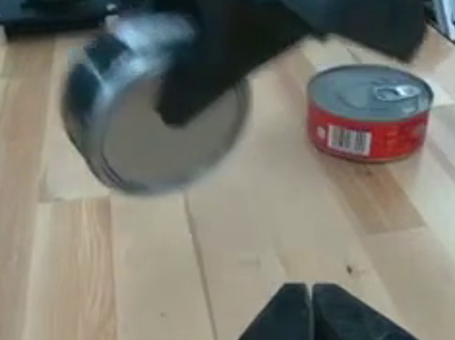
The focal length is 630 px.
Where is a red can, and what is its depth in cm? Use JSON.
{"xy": [372, 101], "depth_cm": 41.4}
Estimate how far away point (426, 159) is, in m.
0.416
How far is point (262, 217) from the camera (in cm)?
36.6
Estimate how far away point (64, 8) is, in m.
0.598
